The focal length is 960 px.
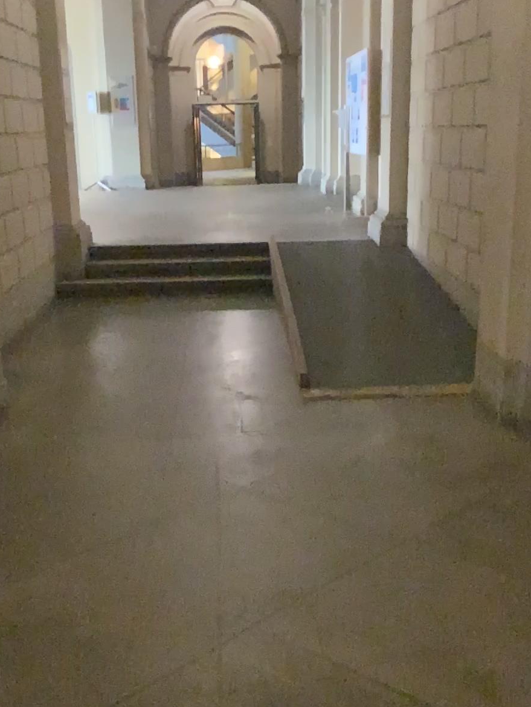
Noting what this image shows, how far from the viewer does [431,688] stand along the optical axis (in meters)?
2.57

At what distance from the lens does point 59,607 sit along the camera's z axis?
3.04 m

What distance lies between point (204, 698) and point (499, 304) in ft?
9.51

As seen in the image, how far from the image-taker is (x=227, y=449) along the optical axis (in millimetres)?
4510

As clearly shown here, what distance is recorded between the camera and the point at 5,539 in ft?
11.7

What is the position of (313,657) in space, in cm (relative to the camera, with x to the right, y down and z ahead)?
(14, 87, 274)

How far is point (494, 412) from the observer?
5.00 m

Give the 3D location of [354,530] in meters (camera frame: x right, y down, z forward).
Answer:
(0.33, 0.67, 3.60)

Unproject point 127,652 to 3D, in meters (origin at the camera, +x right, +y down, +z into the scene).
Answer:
(-0.40, 0.88, 2.77)

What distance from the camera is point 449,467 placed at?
13.9ft

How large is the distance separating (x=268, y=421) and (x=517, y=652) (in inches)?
92.0

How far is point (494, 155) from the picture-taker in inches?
191

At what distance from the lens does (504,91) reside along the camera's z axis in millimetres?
4701

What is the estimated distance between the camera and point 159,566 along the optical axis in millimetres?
3321
